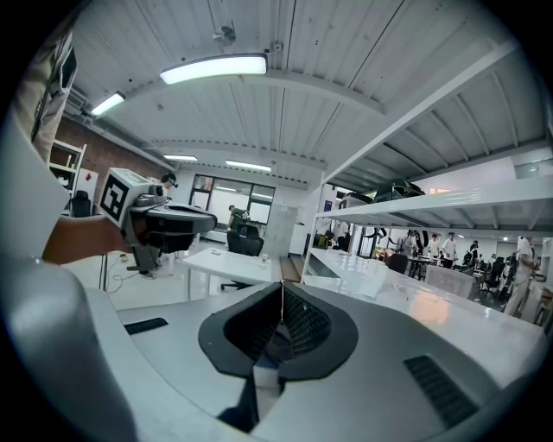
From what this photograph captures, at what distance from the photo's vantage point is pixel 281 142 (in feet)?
8.483

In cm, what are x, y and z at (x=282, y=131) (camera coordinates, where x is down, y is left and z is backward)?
(-168.3, 0.3, -218.3)

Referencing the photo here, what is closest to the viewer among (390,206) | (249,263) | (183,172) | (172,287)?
(390,206)

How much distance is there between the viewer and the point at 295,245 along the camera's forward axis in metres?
4.473

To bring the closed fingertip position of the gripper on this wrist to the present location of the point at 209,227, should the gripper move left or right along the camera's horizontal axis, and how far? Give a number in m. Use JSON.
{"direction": "left", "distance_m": 0.118}

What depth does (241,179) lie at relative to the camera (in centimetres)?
492.9

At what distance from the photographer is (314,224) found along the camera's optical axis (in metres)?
1.590

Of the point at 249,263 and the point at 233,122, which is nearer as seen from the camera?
the point at 249,263

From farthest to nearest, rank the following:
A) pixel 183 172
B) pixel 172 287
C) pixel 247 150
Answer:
1. pixel 183 172
2. pixel 247 150
3. pixel 172 287

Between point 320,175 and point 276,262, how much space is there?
9.603 feet

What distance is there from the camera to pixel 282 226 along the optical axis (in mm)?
4543

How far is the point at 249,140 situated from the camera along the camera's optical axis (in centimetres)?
265.4

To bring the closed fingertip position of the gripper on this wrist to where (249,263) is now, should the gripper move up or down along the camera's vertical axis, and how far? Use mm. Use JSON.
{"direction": "down", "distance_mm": 407}

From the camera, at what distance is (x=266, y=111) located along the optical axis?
5.644 ft

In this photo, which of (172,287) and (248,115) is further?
(248,115)

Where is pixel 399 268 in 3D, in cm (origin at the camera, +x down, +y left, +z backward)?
(88.9, -216.0, -183.9)

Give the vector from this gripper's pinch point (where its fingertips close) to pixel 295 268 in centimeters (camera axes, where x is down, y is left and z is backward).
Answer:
(123.8, -35.0, -325.6)

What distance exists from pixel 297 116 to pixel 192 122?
2.210 meters

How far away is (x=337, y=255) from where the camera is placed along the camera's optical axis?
1332 mm

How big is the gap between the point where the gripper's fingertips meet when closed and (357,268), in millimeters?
1041

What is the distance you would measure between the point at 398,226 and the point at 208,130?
369.6 centimetres

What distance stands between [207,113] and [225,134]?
68.7 centimetres

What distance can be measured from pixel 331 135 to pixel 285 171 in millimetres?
2334

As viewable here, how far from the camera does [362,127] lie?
1.540 m

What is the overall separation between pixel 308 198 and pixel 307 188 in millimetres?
409

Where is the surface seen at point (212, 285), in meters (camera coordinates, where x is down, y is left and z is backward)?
(1.104, 1.196, -1.939)

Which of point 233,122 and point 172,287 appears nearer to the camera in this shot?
point 172,287
